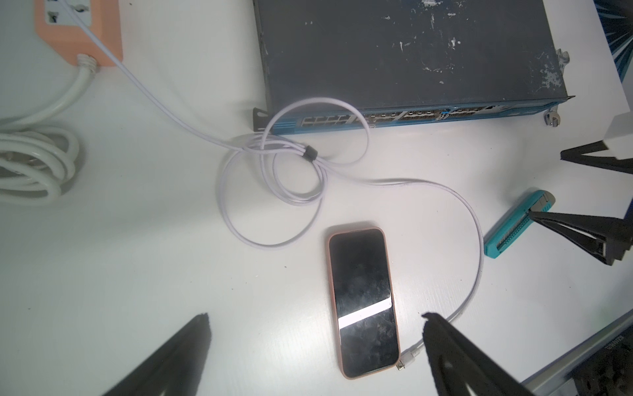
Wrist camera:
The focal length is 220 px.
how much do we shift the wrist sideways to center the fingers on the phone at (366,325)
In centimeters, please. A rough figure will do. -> right: 6
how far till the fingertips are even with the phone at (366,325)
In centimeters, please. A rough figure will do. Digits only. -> 10
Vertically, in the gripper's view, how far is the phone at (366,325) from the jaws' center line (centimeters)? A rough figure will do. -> down: 15
